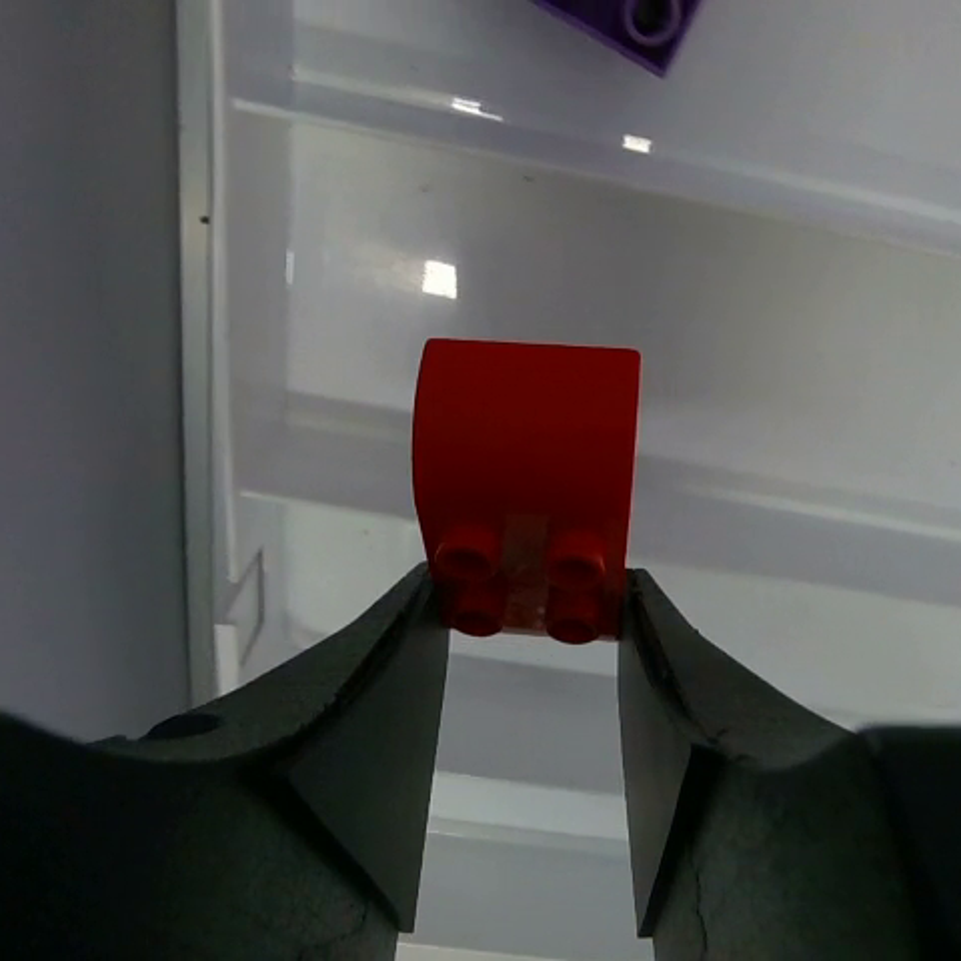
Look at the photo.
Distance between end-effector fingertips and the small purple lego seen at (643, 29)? Measured at the fingertips, my distance to the small purple lego seen at (643, 29) is 4 in.
